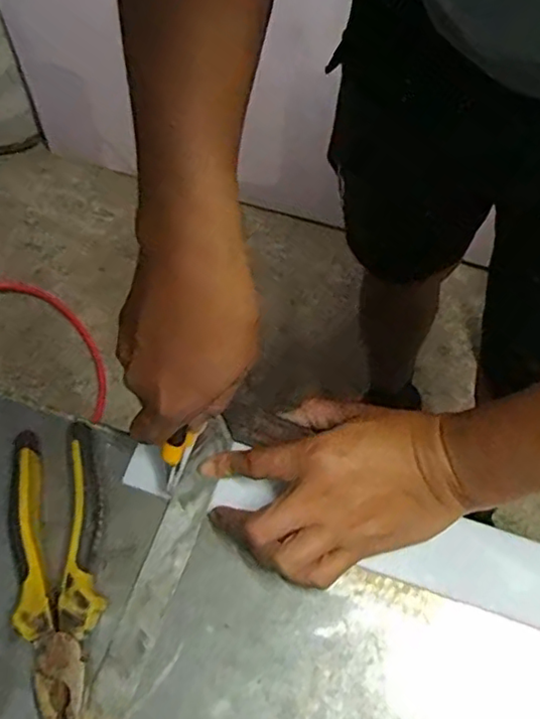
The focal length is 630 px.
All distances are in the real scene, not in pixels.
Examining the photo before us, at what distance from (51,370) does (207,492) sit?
0.989m

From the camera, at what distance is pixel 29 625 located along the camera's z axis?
0.385 meters

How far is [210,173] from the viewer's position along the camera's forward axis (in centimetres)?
32.0

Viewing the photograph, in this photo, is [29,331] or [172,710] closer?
[172,710]

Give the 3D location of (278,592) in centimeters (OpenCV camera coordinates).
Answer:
(0.6, 14.8, 40.8)

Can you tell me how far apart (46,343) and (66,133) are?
53.6 centimetres

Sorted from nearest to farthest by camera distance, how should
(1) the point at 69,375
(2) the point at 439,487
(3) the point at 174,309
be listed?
(3) the point at 174,309, (2) the point at 439,487, (1) the point at 69,375

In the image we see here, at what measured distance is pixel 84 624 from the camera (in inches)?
15.23

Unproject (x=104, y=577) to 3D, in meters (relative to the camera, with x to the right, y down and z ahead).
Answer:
(-0.106, 0.140, 0.415)

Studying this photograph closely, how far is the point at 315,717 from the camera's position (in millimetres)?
382

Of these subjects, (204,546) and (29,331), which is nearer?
(204,546)

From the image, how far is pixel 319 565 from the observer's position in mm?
390

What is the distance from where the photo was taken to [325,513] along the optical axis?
386 mm

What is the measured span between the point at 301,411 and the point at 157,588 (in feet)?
0.487

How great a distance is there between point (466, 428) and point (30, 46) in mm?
1384

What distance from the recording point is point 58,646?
38.3 centimetres

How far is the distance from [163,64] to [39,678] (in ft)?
1.130

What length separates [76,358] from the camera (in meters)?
1.344

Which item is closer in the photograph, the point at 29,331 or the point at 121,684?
the point at 121,684

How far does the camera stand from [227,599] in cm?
40.7

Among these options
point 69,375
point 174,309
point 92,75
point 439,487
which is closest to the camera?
point 174,309

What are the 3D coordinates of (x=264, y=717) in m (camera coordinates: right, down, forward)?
(-0.003, 0.212, 0.382)

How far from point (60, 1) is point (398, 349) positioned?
3.500 ft
